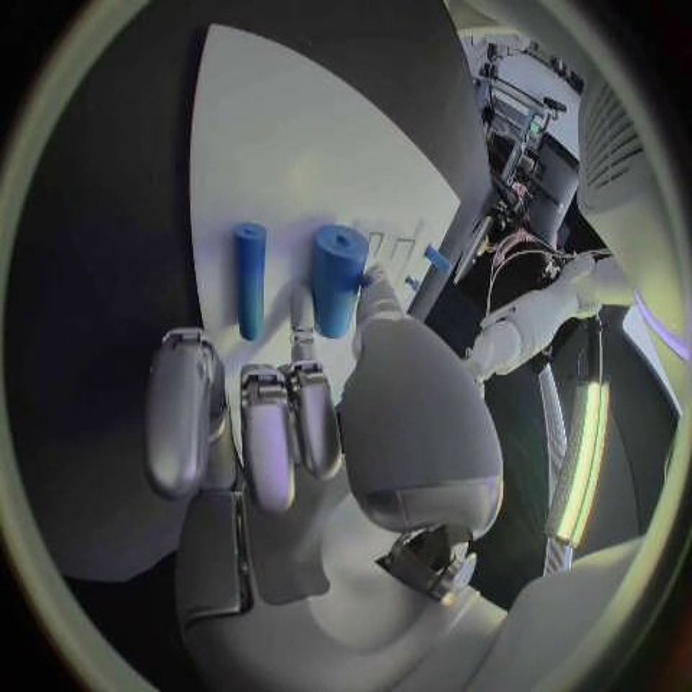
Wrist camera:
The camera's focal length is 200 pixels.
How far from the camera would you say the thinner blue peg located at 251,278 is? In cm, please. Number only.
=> 8.0
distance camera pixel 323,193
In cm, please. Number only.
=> 9.9
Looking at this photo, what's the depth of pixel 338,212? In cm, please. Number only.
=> 11.5
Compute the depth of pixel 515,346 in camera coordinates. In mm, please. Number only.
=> 299
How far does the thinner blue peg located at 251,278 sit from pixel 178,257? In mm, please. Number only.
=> 35
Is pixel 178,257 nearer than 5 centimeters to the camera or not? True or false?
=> False.
